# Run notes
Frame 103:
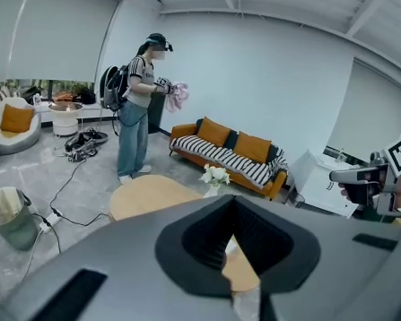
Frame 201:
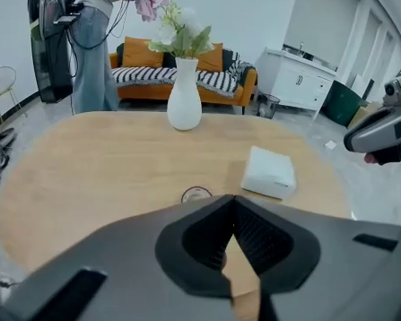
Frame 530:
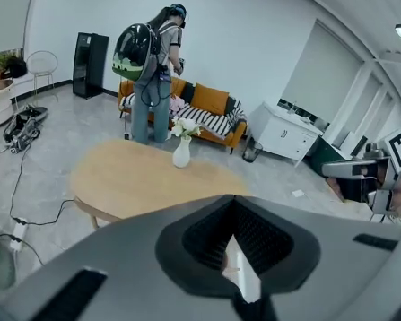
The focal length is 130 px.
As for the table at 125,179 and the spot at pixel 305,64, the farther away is the spot at pixel 305,64.
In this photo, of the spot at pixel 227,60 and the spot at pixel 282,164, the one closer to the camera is the spot at pixel 227,60.
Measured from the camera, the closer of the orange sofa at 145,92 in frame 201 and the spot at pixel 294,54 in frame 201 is the orange sofa at 145,92 in frame 201.
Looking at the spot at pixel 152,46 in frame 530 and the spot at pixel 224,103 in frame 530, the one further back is the spot at pixel 224,103 in frame 530.
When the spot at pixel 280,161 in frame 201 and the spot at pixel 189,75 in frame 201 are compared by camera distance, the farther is the spot at pixel 189,75 in frame 201.
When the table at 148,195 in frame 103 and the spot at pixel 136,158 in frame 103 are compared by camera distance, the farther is the spot at pixel 136,158 in frame 103.
